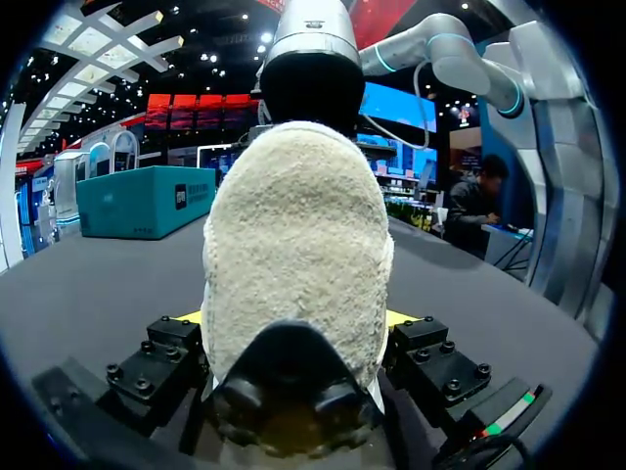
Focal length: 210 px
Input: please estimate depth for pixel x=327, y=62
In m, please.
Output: 0.087 m.
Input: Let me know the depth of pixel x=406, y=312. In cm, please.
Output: 16.3 cm.
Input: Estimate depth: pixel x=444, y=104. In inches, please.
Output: 130.0 in.
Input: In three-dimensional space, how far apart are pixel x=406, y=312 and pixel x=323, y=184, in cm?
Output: 15.9 cm.
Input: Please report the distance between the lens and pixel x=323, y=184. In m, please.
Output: 0.060 m.
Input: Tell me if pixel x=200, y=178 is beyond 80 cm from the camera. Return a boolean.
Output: False
